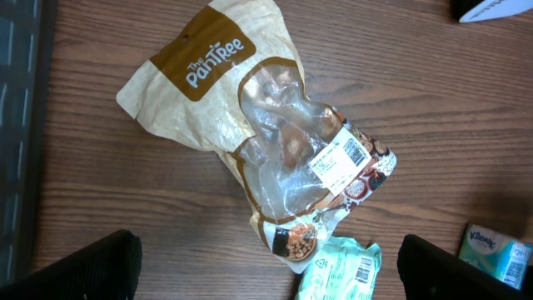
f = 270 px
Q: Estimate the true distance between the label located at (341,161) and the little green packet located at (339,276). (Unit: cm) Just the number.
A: 11.4
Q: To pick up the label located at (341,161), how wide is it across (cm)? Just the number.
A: 4.7
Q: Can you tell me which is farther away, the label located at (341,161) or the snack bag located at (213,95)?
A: label
